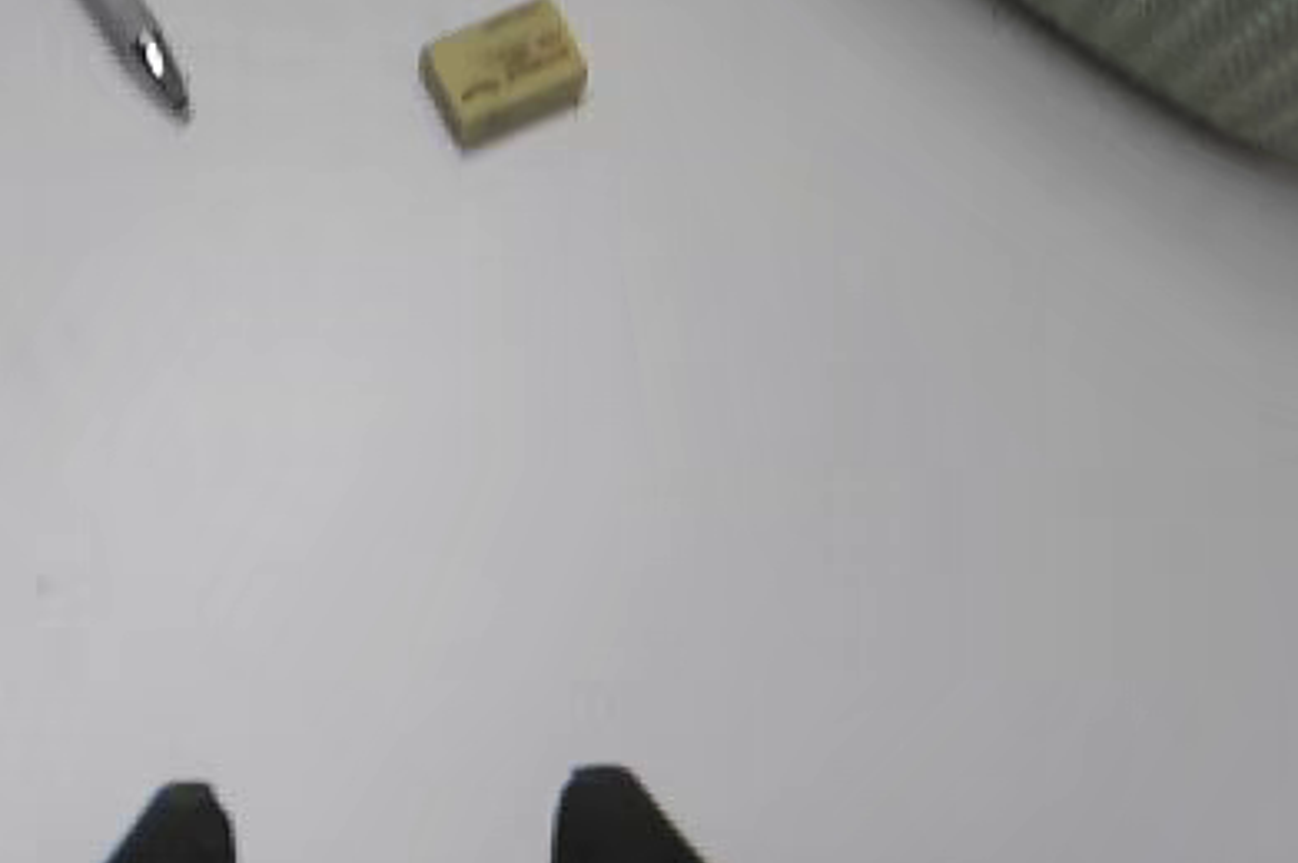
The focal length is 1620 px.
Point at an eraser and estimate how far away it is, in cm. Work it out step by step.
Pixel: (506, 64)
Edge pixels: (437, 102), (578, 42)
Span in pixels = √((578 − 437)² + (102 − 42)²) = 153 px
Real span ≈ 3.4 cm
Distance = focal length × real span ÷ span in pixels = 1620 × 3.4 ÷ 153 = 36.0 cm
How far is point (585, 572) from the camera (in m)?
0.34
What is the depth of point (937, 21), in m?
0.37
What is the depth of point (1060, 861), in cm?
33.0
